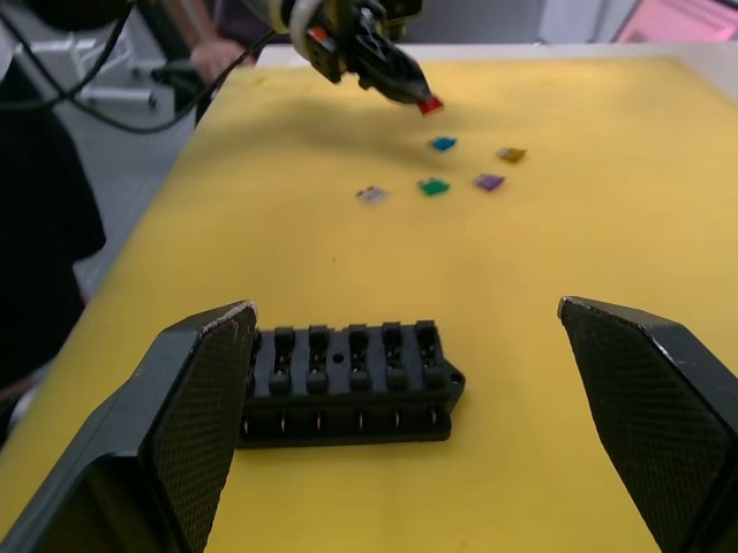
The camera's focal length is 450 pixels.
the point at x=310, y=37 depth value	367 mm
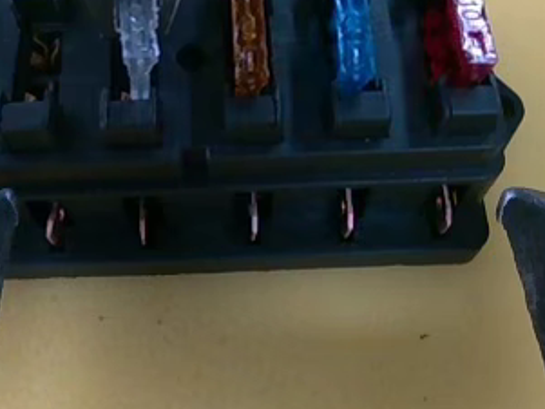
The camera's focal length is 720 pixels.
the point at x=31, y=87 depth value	108 mm
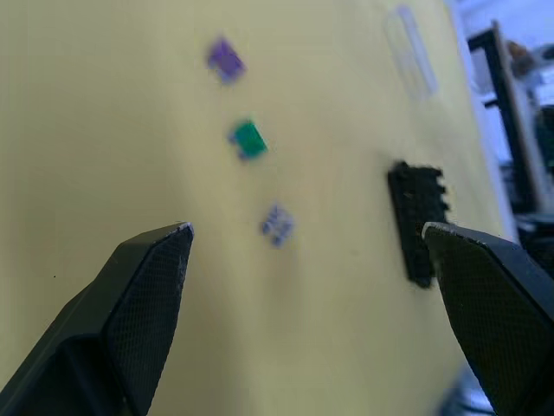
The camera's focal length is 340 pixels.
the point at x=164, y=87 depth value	149 mm
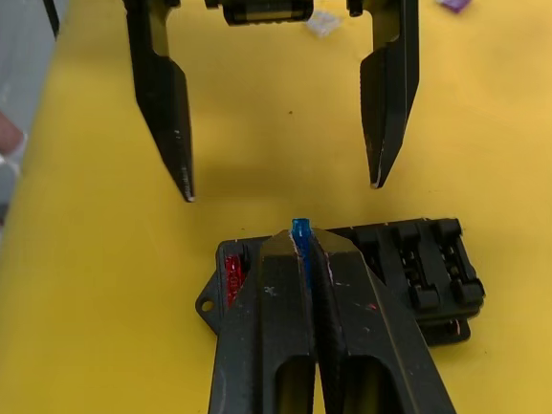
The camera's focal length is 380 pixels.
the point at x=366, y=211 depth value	172 mm
